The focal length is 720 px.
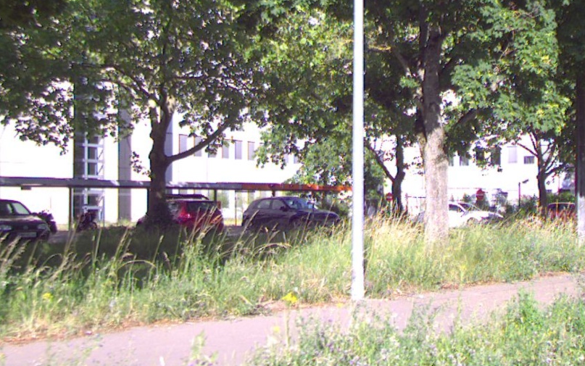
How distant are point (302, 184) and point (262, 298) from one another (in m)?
32.8

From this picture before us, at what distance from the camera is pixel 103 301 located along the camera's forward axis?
7.69 m

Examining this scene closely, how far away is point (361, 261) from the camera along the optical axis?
9726mm

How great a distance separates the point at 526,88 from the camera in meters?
13.1

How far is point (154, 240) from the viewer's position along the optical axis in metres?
19.9

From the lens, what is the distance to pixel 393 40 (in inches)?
503

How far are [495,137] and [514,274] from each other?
26.2m

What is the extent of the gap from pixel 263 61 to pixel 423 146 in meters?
6.57

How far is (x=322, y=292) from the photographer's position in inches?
370

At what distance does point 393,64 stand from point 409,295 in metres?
7.00

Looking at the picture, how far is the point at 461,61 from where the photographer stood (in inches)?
465

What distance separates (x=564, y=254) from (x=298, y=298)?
673cm

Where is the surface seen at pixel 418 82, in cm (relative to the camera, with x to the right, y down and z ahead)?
(227, -174, 1300)

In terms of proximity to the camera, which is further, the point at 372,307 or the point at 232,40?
the point at 232,40

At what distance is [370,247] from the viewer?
11.9m

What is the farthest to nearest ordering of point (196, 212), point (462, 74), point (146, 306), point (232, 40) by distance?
point (196, 212), point (232, 40), point (462, 74), point (146, 306)

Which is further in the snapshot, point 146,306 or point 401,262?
point 401,262

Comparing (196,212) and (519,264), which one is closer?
(519,264)

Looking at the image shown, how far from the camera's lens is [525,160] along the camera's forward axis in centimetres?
7362

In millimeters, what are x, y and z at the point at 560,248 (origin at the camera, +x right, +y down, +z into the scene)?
(4922, 1163, 13160)

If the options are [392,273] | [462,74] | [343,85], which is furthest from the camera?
[343,85]

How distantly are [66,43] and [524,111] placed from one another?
44.8 feet

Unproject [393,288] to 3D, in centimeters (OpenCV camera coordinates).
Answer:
(137, 137, 969)
